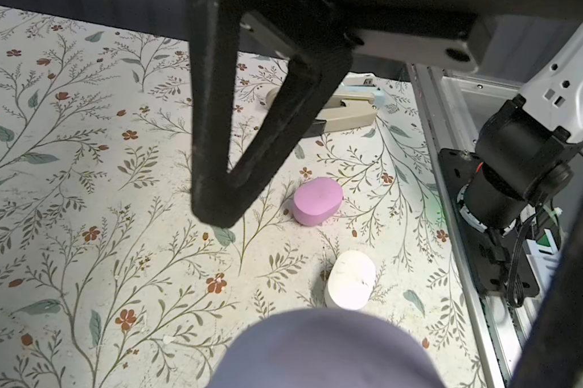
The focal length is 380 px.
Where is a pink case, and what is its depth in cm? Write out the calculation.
Location: (316, 202)
Edge pixels: (294, 216), (339, 184)
Size in the image = √((339 - 294)² + (216 - 184)²) = 55 px
Actual size ≈ 6.1 cm
Distance = focal length · actual size / size in the image = 380 · 6.1 / 55 = 42.1 cm
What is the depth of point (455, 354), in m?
0.35
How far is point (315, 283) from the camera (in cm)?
37.3
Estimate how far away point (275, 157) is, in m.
0.13
